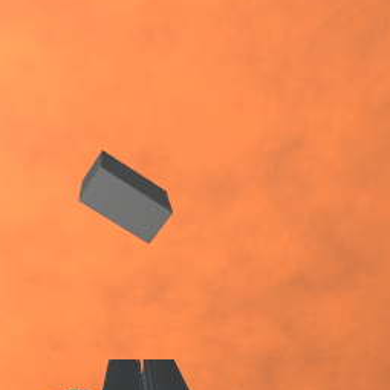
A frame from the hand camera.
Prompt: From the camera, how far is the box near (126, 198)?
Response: Roughly 40.8 cm from the viewpoint.

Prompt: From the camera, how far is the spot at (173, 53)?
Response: Roughly 44.0 cm from the viewpoint.

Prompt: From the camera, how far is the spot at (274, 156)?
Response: Roughly 48.4 cm from the viewpoint.

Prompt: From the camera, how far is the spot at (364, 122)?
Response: Roughly 48.8 cm from the viewpoint.

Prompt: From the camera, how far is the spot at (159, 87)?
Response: Roughly 44.7 cm from the viewpoint.

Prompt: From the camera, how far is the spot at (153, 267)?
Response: Roughly 50.1 cm from the viewpoint.

